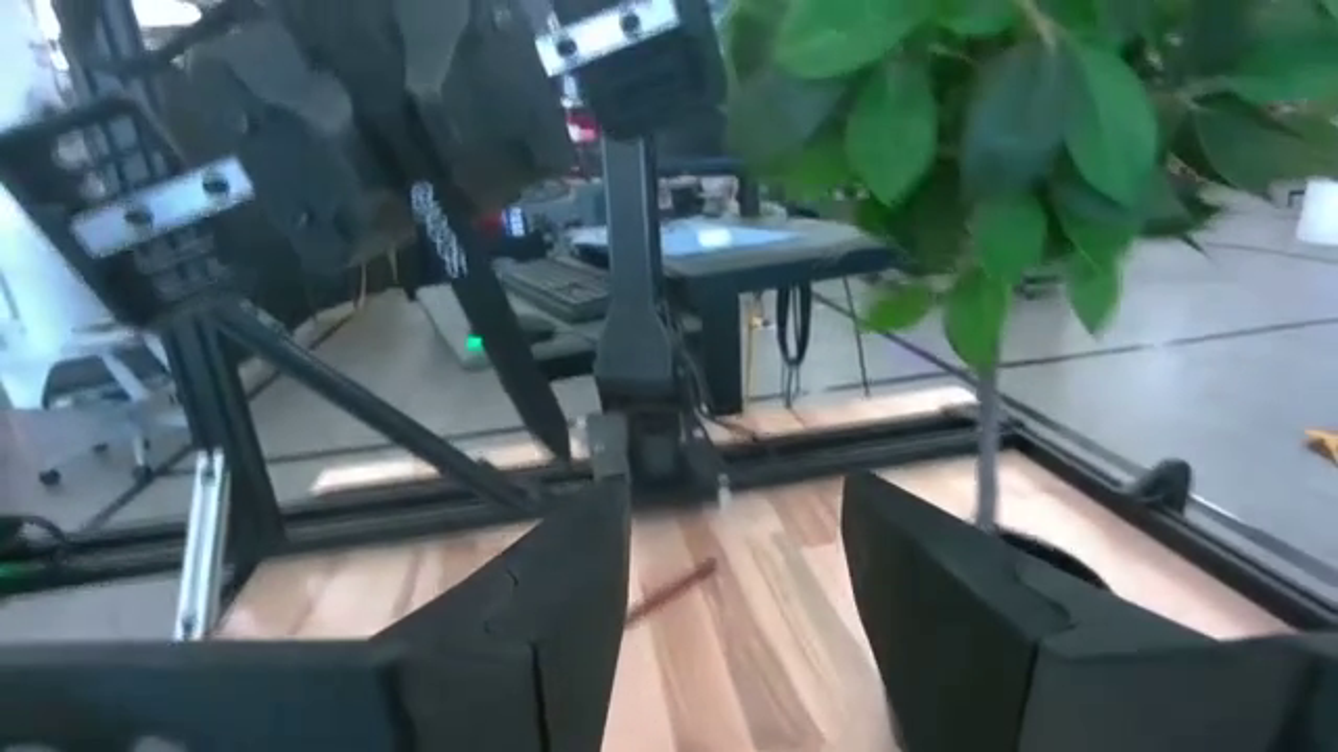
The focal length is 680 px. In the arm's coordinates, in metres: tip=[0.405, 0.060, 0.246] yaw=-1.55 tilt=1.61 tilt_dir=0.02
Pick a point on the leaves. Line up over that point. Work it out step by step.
Leaves: pixel (1004, 145)
Going straight down, the gripper lands: below the image
Error right in the image ≈ 0.084 m
Error up in the image ≈ 0.103 m
Image right, in the arm's axes = (cos(yaw), sin(yaw)) = (cos(-1.55), sin(-1.55)) = (0.021, -1.000)
Image up, in the arm's axes = (-sin(yaw), cos(yaw)) = (1.000, 0.021)
Move = error right × image right + error up × image up = 0.084 × (0.021, -1.000) + 0.103 × (1.000, 0.021) = (0.105, -0.082) m
New position = tip + move = (0.405, 0.060) + (0.105, -0.082) = (0.510, -0.022) m
Distance to move = √(0.105² + (-0.082)²) = 0.133 m
Lined up to begin with (within 0.02 m)? 0.133 ≥ 0.02, so no
